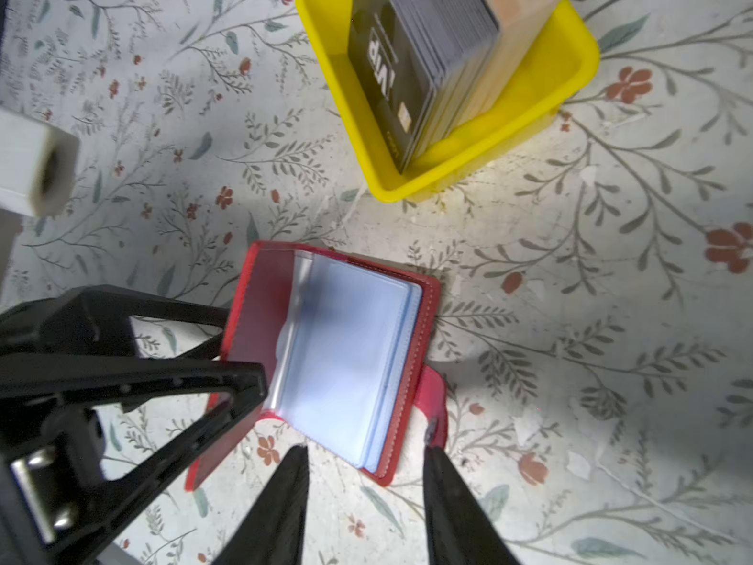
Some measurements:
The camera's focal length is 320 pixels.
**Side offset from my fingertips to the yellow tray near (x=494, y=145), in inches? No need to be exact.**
My estimate is 2 inches to the right.

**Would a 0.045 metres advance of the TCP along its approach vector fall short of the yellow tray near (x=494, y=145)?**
Yes.

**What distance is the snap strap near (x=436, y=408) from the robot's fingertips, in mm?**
My estimate: 72 millimetres.

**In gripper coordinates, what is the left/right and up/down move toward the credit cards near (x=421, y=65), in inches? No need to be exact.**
It's 1 inch to the right and 4 inches up.

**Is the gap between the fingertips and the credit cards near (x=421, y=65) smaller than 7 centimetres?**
No.

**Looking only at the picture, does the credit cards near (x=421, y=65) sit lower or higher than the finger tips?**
The credit cards near (x=421, y=65) is higher in the picture.

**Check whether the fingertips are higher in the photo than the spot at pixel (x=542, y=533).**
Yes.

